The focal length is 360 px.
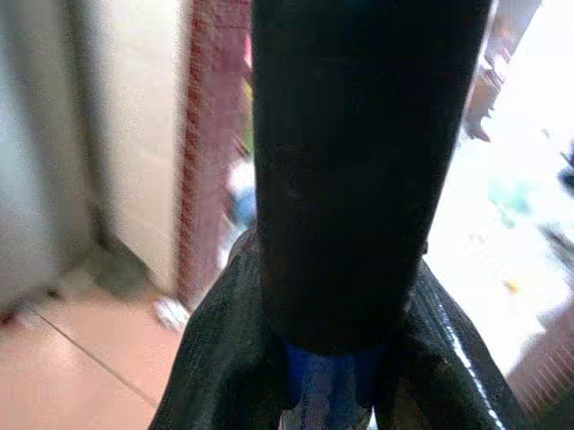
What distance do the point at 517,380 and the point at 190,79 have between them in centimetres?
103.9

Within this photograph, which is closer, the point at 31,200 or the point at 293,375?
the point at 293,375

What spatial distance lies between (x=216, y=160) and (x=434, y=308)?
88.9 centimetres

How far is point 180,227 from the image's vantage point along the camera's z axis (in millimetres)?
1017

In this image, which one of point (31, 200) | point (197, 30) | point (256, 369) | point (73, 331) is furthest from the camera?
point (73, 331)

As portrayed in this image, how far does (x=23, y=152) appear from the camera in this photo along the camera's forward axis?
0.84 metres

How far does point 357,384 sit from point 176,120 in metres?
0.89

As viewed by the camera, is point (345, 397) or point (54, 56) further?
point (54, 56)

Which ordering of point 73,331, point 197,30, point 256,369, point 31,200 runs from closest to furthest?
point 256,369
point 197,30
point 31,200
point 73,331

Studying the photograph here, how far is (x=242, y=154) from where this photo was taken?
3.320 ft

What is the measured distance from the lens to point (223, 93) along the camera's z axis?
82.7cm

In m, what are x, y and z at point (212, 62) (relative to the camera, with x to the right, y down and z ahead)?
(-0.152, -0.312, 0.760)

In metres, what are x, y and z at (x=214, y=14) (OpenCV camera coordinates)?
(-0.137, -0.386, 0.712)

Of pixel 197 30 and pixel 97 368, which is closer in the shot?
pixel 197 30

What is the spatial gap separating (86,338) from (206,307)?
116.4cm

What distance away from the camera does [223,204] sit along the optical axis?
1040 millimetres

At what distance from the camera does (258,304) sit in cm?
6.3

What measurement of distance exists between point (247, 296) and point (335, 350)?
0.02 m

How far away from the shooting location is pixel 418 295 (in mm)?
65

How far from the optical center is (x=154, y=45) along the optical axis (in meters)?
0.83

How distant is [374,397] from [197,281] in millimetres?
1080

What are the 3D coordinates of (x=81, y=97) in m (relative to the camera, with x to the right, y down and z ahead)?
(-0.504, -0.284, 0.902)

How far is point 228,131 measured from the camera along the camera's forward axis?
903mm
